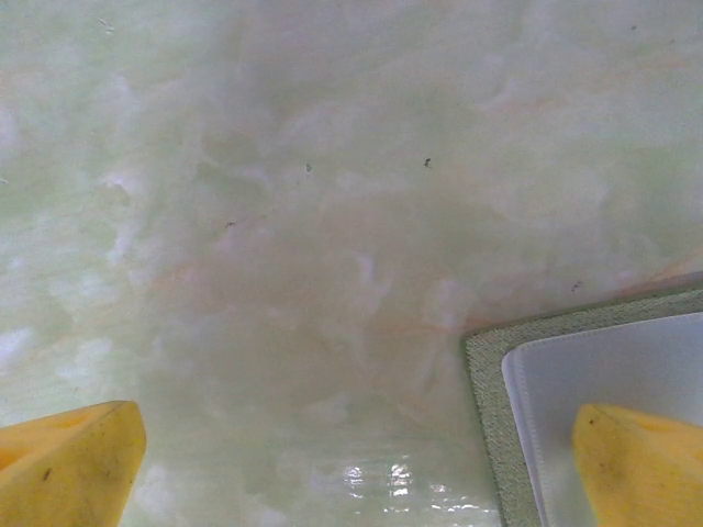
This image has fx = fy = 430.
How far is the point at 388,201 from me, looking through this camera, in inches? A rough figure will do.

4

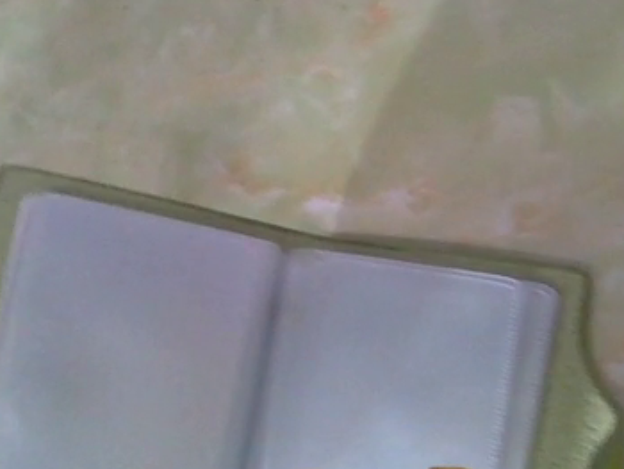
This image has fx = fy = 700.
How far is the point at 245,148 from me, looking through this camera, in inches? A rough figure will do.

9

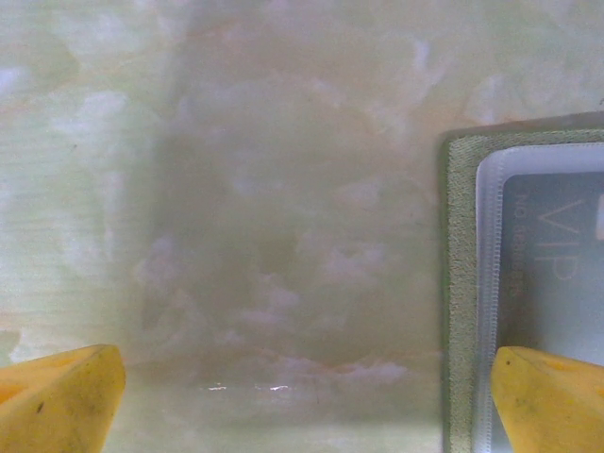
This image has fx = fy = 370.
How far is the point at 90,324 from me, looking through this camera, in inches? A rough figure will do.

4

